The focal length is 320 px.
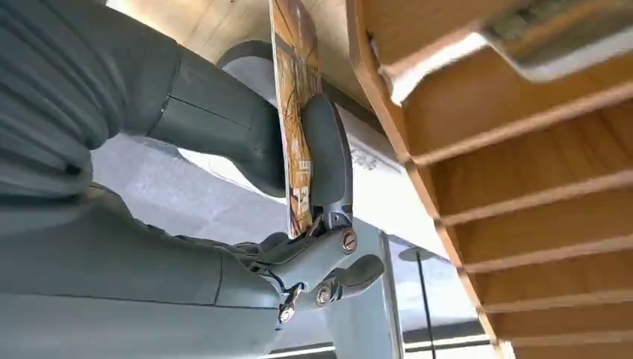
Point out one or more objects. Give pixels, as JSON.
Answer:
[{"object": "card", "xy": [295, 112]}]

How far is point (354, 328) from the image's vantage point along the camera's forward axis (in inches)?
45.98
